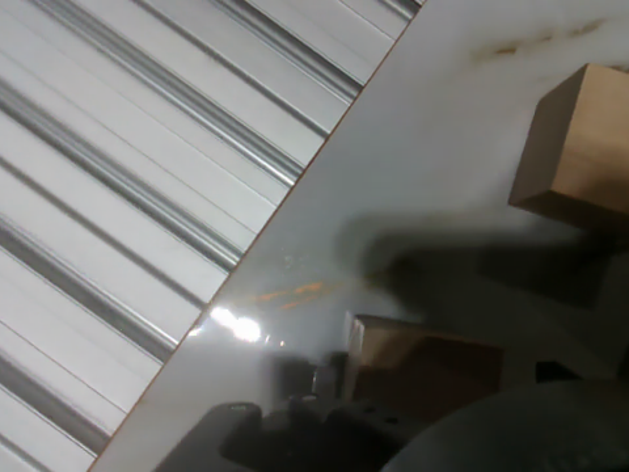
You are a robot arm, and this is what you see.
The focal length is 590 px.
At what distance from the camera does the point at column 332, row 359 appear? Roughly is fine.
Answer: 0.25 metres
What's the camera's distance to the point at column 416, row 151? Roughly is fine.
Answer: 0.26 metres
Camera distance of the point at column 152, row 393? Roughly is fine.
Answer: 0.25 metres
The point at column 299, row 39 — depth? Roughly is fine.
Answer: 0.26 metres
Find the depth of the point at column 271, row 392. Roughly is fine.
Answer: 0.25 metres
The point at column 416, row 151 to the point at column 152, row 393, how far? Roughly is fine.
Answer: 0.15 metres
Say the depth of the point at column 228, row 252. Roughly is fine.
Answer: 0.25 metres
